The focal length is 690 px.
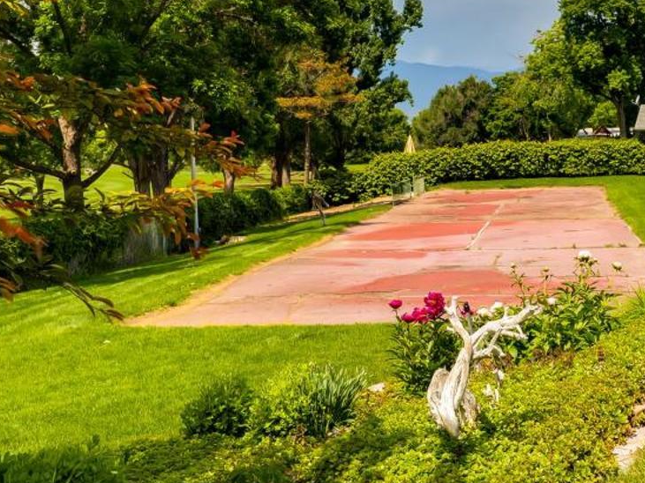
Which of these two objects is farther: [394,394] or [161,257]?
[161,257]

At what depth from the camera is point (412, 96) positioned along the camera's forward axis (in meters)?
48.0

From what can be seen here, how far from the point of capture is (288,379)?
22.0 feet

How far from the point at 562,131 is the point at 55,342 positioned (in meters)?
51.3

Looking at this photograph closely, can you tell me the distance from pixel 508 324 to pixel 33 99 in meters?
3.85

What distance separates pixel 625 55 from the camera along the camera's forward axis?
44.9 meters

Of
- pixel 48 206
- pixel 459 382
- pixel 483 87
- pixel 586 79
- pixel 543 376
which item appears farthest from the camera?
pixel 483 87

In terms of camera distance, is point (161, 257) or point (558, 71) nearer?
point (161, 257)

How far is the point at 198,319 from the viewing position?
12.2 metres

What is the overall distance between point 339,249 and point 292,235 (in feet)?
12.2

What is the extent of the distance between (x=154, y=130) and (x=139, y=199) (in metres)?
0.30

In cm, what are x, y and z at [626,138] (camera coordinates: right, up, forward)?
(1925, 636, 3987)

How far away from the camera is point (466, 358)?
5.33m

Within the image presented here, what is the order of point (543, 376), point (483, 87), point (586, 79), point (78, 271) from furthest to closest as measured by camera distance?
point (483, 87)
point (586, 79)
point (78, 271)
point (543, 376)

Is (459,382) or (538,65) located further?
(538,65)

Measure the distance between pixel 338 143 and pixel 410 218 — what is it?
18.2 metres

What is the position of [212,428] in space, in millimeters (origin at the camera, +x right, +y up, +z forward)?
(-842, -1594, 6941)

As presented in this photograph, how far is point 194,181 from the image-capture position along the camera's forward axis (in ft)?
11.3

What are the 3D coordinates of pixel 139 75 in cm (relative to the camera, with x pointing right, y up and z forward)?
(-414, 415, 1778)

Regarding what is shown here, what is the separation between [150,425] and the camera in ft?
25.1

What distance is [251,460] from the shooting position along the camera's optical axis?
5918 millimetres

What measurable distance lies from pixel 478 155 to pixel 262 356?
105 ft

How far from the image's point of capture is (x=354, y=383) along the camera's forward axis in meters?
6.73
